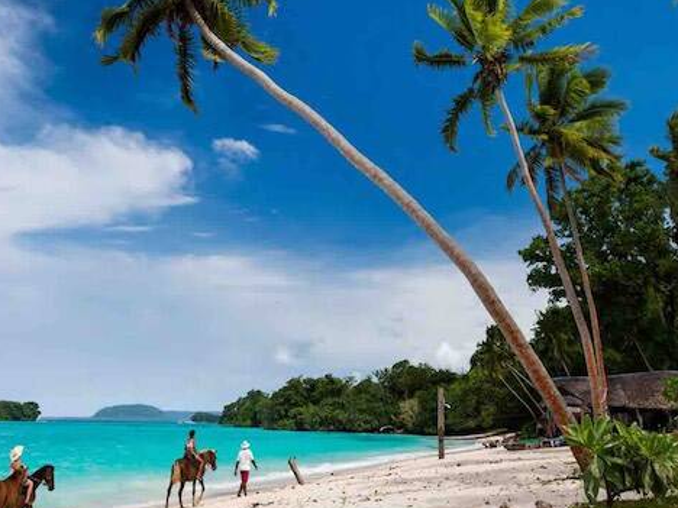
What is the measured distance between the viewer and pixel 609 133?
22.7 metres

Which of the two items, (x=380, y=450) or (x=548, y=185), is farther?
(x=380, y=450)

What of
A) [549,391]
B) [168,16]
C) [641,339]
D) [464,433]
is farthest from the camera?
[464,433]

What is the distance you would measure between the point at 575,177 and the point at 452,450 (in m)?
23.9

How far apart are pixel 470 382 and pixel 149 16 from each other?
5398cm

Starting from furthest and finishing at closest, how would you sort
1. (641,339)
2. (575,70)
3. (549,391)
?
(641,339) → (575,70) → (549,391)

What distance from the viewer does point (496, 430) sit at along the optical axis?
6508 centimetres

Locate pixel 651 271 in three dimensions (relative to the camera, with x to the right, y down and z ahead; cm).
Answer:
(1781, 101, 3701)

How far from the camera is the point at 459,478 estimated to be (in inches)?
719

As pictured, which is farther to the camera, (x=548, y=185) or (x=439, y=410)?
(x=439, y=410)

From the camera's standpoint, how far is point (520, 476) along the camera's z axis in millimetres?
16908

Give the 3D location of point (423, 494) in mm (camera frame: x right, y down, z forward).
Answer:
(1995, 5694, 14946)

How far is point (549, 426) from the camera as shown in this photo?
36923 millimetres

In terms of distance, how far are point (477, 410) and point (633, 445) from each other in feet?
206

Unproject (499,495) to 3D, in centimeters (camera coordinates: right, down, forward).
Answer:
(337, 511, 1341)

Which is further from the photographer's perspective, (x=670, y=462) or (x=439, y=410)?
(x=439, y=410)

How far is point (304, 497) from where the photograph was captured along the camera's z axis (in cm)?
1739

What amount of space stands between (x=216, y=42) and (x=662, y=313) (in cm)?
3372

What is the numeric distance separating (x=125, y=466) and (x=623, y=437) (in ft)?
122

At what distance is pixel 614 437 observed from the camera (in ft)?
25.0

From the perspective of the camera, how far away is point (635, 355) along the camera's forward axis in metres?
42.6

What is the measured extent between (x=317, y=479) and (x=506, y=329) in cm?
1714

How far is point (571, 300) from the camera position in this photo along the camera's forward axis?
62.0ft
